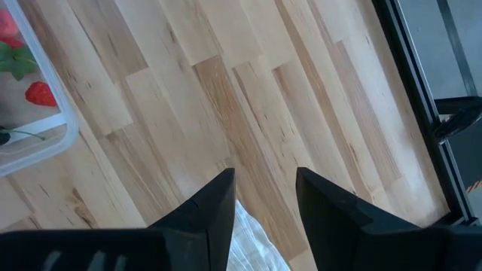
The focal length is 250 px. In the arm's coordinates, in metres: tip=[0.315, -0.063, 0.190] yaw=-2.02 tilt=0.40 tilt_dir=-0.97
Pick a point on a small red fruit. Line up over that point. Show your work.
Small red fruit: pixel (39, 95)
Spot straight below the gripper: (220, 149)
Error right in the picture: about -0.184 m
Error up in the picture: about 0.058 m
Picture right, in the arm's axes = (cos(yaw), sin(yaw)) = (cos(-2.02), sin(-2.02)) = (-0.434, -0.901)
Picture up, in the arm's axes = (-sin(yaw), cos(yaw)) = (0.901, -0.434)
Move = error right * picture right + error up * picture up = -0.184 * (-0.434, -0.901) + 0.058 * (0.901, -0.434) = (0.132, 0.141) m
Target = tip + move = (0.315, -0.063) + (0.132, 0.141) = (0.447, 0.078) m
Length of the move = sqrt(0.132^2 + 0.141^2) = 0.193 m
Lined up before the move (within 0.02 m)? 0.193 >= 0.02, so no
